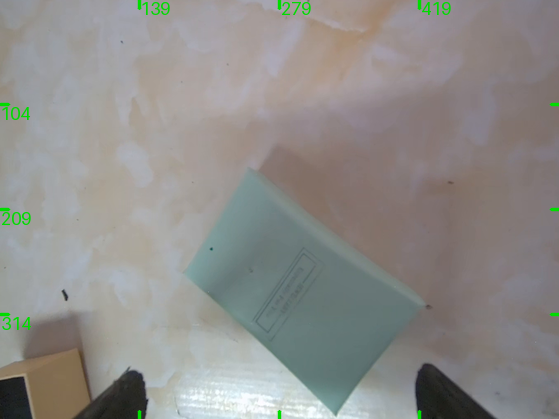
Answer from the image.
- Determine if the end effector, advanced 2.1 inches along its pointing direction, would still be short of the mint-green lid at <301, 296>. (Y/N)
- N
